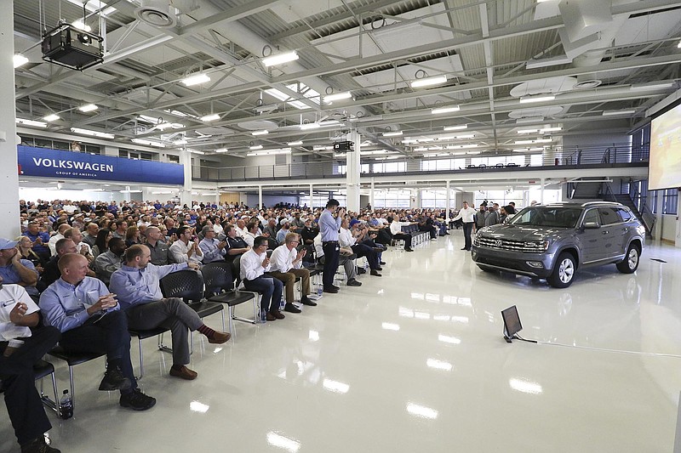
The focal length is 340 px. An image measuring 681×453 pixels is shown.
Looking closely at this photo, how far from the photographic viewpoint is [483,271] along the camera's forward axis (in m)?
7.89

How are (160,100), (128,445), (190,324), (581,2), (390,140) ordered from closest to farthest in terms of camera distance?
1. (128,445)
2. (190,324)
3. (581,2)
4. (160,100)
5. (390,140)

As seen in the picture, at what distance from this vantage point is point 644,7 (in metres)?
5.60

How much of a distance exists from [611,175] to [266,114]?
15985 millimetres

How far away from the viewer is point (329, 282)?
241 inches

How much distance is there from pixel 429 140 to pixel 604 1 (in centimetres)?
1560

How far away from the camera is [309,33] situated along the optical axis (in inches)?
336

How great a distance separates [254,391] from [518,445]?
6.69 ft

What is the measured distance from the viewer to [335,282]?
686 cm

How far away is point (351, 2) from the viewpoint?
712cm

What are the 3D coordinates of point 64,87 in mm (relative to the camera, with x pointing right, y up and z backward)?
(-9633, 4868, -11695)

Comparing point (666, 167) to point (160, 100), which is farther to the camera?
point (160, 100)

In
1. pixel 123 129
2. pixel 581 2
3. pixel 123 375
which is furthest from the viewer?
pixel 123 129

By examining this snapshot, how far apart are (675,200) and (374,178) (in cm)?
1422

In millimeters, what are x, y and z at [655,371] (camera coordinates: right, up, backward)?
(3031, -1399, -3223)

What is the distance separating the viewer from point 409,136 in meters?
18.7

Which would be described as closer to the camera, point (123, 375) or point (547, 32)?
point (123, 375)

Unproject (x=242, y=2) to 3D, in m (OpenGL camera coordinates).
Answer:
(-1.98, 4.52, -6.75)

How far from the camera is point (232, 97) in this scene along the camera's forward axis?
14.2m

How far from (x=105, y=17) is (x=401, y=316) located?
26.0 ft

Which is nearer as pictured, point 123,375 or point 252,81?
point 123,375

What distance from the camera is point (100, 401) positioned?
2740 millimetres

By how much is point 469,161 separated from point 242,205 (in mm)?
19558
